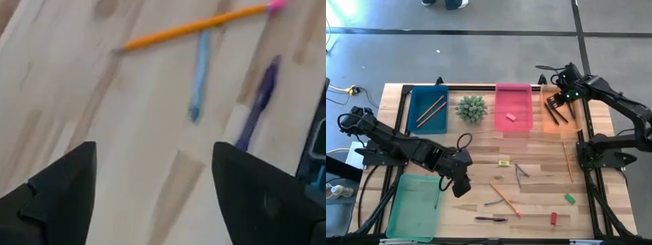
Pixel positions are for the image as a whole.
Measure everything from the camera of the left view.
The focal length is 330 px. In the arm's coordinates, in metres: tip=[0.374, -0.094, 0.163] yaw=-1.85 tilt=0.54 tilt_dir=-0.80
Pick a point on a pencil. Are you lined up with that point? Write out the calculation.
Pencil: pixel (199, 23)
Going straight down, the gripper lands at: (84, 148)
Error right in the image ≈ 0.107 m
Error up in the image ≈ 0.116 m
Image right, in the arm's axes = (cos(yaw), sin(yaw)) = (cos(-1.85), sin(-1.85)) = (-0.276, -0.961)
Image up, in the arm's axes = (-sin(yaw), cos(yaw)) = (0.961, -0.276)
Move = error right × image right + error up × image up = 0.107 × (-0.276, -0.961) + 0.116 × (0.961, -0.276) = (0.082, -0.135) m
New position = tip + move = (0.374, -0.094) + (0.082, -0.135) = (0.456, -0.229) m
Distance to move = √(0.082² + (-0.135)²) = 0.158 m
Lined up (within 0.02 m)? 0.158 ≥ 0.02, so no
